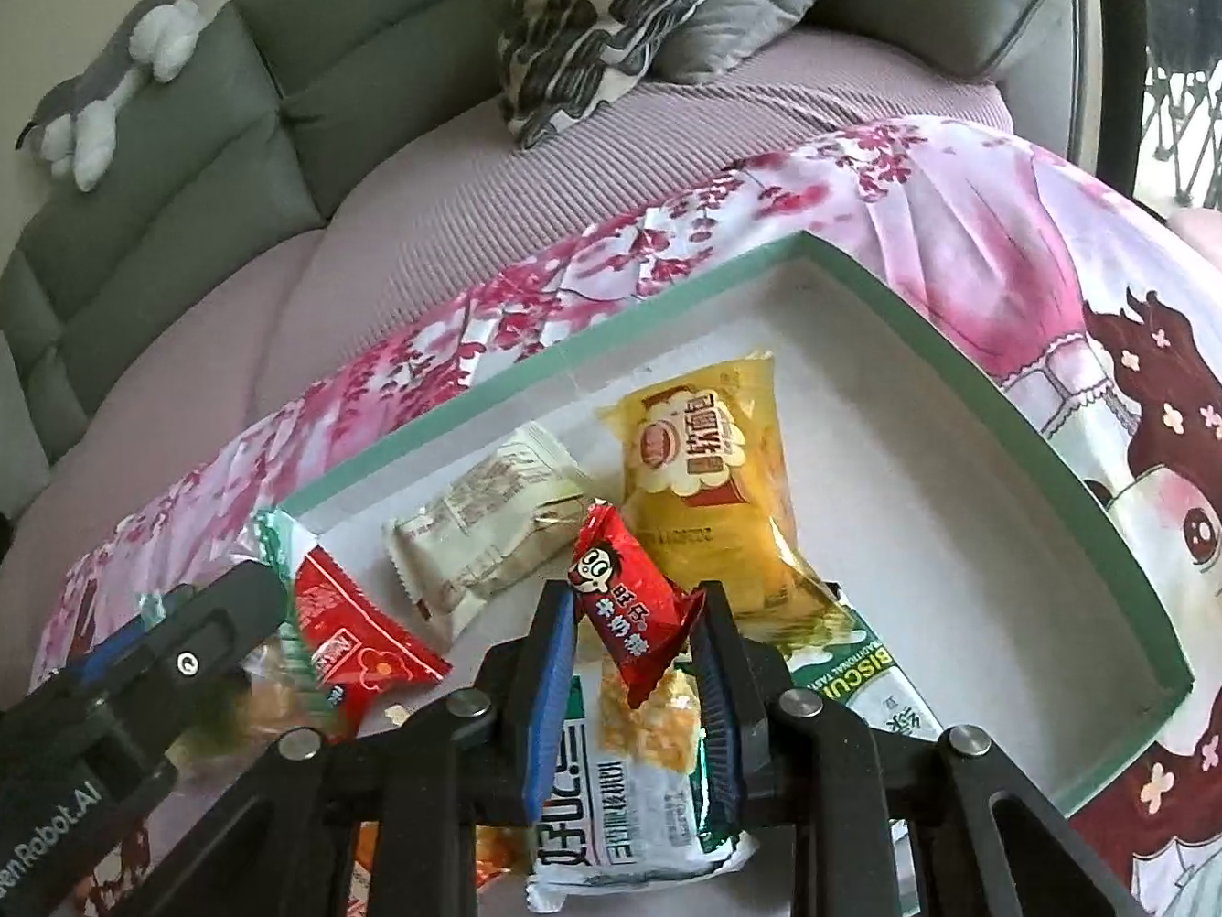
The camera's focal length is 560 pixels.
- Within the frame, could more equal-width items be lined up side by side to the left of the tray at pixel x=958, y=369 than to its right?
= yes
- Splitting the photo down the middle, which half would be safe to throw away if the part of the tray at pixel x=958, y=369 is needed, left or right?
= left
- Looking from the camera, on which side of the cream wrapper at pixel x=489, y=527 would you find the yellow bread packet at pixel x=709, y=481, left or right?
= right
